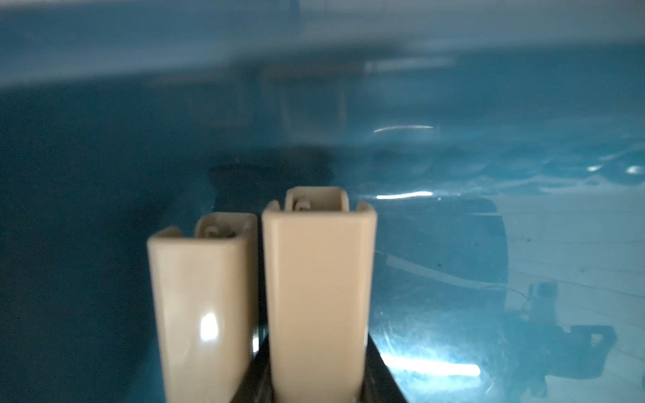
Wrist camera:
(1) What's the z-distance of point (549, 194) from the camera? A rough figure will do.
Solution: 9 cm or so.
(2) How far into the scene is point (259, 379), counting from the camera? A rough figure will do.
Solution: It's about 7 cm away.
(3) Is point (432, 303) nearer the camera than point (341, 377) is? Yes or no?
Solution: no
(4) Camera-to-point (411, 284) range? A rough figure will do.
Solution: I'd say 10 cm.
